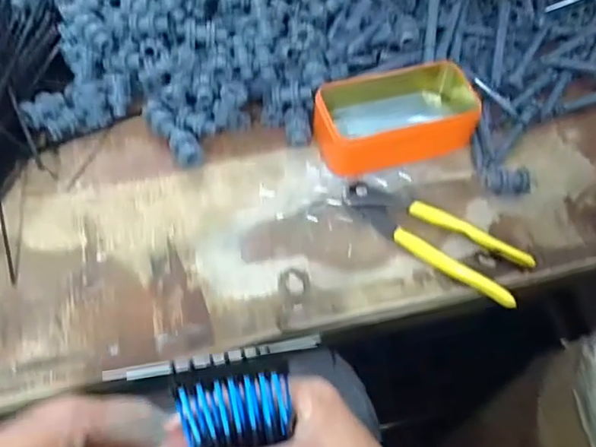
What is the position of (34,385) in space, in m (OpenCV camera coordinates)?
(-0.191, 0.117, 0.390)

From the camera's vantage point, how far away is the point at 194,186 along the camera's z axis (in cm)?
48.8

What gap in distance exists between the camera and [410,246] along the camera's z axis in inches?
17.90

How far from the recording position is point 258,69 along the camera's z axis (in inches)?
19.91

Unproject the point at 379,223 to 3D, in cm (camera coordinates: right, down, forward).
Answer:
(7.1, 0.0, 47.1)

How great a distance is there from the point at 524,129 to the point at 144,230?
1.208ft

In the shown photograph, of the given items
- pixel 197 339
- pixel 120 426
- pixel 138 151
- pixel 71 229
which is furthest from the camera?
pixel 138 151

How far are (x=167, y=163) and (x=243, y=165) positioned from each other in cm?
7.1

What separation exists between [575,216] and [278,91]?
290mm

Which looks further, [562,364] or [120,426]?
[562,364]

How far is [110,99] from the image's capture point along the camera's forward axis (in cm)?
50.8

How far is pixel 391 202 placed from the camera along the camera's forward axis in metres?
0.475

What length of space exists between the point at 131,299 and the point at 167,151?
15.1 centimetres

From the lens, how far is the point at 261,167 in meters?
0.500

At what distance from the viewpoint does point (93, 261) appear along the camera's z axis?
44.4cm

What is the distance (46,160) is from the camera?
1.623 feet

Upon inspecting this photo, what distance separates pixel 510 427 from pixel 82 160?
546 mm

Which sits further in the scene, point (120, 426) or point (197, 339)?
point (197, 339)

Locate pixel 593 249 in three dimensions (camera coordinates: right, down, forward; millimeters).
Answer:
(252, 22, 459)

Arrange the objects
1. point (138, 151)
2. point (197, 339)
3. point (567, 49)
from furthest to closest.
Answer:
point (567, 49), point (138, 151), point (197, 339)

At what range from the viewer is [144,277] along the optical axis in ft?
1.436

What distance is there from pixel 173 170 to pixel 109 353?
174mm
